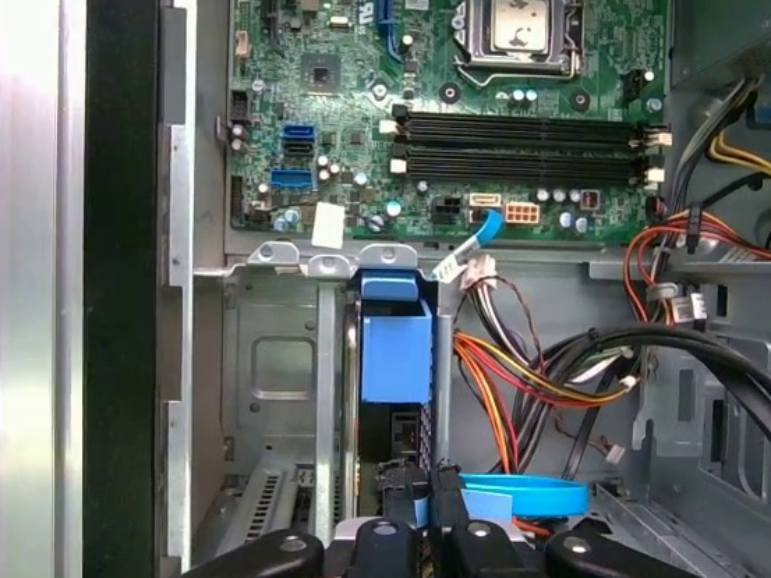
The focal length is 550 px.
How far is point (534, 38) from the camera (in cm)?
30.6
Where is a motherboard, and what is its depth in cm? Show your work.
Pixel: (428, 84)
Opposite edges: (230, 91), (664, 91)
Size in pixels = 664 - 230 = 434 px
True size: about 24.7 cm
Depth = focal length * true size / size in pixels = 550 * 24.7 / 434 = 31.3 cm
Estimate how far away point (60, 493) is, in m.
0.317
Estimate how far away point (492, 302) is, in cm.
30.2
